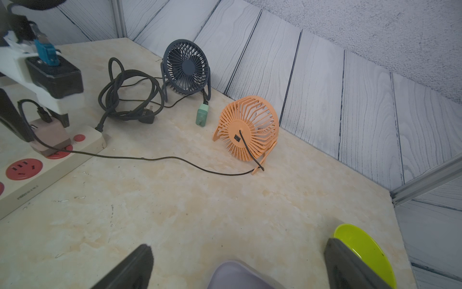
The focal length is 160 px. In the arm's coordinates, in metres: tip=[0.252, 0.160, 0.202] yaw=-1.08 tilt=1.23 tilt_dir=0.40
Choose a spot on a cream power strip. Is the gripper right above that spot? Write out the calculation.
Cream power strip: pixel (85, 147)
Spot straight below the gripper: (197, 288)
Gap right in the image ≈ -0.227 m
Gap up in the image ≈ 0.172 m
Image right, in the arm's axes = (cos(yaw), sin(yaw)) = (cos(-1.08), sin(-1.08)) = (0.471, -0.882)
Image up, in the arm's axes = (-sin(yaw), cos(yaw)) = (0.882, 0.471)
Move = gap right × image right + gap up × image up = -0.227 × (0.471, -0.882) + 0.172 × (0.882, 0.471) = (0.045, 0.281) m
Goal = tip + move = (0.252, 0.160) + (0.045, 0.281) = (0.297, 0.441) m
Length of the move = √(0.045² + 0.281²) = 0.285 m
Lined up (within 0.02 m)? 0.285 ≥ 0.02, so no
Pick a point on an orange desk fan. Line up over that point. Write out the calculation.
Orange desk fan: pixel (247, 130)
Spot straight below the gripper: (197, 288)
Gap right in the image ≈ 0.060 m
Gap up in the image ≈ 0.240 m
Image right, in the arm's axes = (cos(yaw), sin(yaw)) = (cos(-1.08), sin(-1.08)) = (0.471, -0.882)
Image up, in the arm's axes = (-sin(yaw), cos(yaw)) = (0.882, 0.471)
Move = gap right × image right + gap up × image up = 0.060 × (0.471, -0.882) + 0.240 × (0.882, 0.471) = (0.240, 0.060) m
Goal = tip + move = (0.252, 0.160) + (0.240, 0.060) = (0.492, 0.220) m
Length of the move = √(0.240² + 0.060²) = 0.247 m
Lined up to begin with (within 0.02 m)? 0.247 ≥ 0.02, so no
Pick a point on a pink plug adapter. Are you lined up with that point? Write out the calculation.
Pink plug adapter: pixel (48, 135)
Spot straight below the gripper: (197, 288)
Gap right in the image ≈ -0.251 m
Gap up in the image ≈ 0.152 m
Image right, in the arm's axes = (cos(yaw), sin(yaw)) = (cos(-1.08), sin(-1.08)) = (0.471, -0.882)
Image up, in the arm's axes = (-sin(yaw), cos(yaw)) = (0.882, 0.471)
Move = gap right × image right + gap up × image up = -0.251 × (0.471, -0.882) + 0.152 × (0.882, 0.471) = (0.016, 0.293) m
Goal = tip + move = (0.252, 0.160) + (0.016, 0.293) = (0.268, 0.453) m
Length of the move = √(0.016² + 0.293²) = 0.293 m
Lined up (within 0.02 m)? 0.293 ≥ 0.02, so no
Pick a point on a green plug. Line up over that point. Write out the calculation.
Green plug: pixel (202, 116)
Spot straight below the gripper: (197, 288)
Gap right in the image ≈ -0.038 m, ignoring height (the point only appears right of the landing spot because of the viewpoint)
Gap up in the image ≈ 0.325 m
Image right, in the arm's axes = (cos(yaw), sin(yaw)) = (cos(-1.08), sin(-1.08)) = (0.471, -0.882)
Image up, in the arm's axes = (-sin(yaw), cos(yaw)) = (0.882, 0.471)
Move = gap right × image right + gap up × image up = -0.038 × (0.471, -0.882) + 0.325 × (0.882, 0.471) = (0.269, 0.187) m
Goal = tip + move = (0.252, 0.160) + (0.269, 0.187) = (0.521, 0.347) m
Length of the move = √(0.269² + 0.187²) = 0.328 m
Lined up to begin with (within 0.02 m)? 0.328 ≥ 0.02, so no
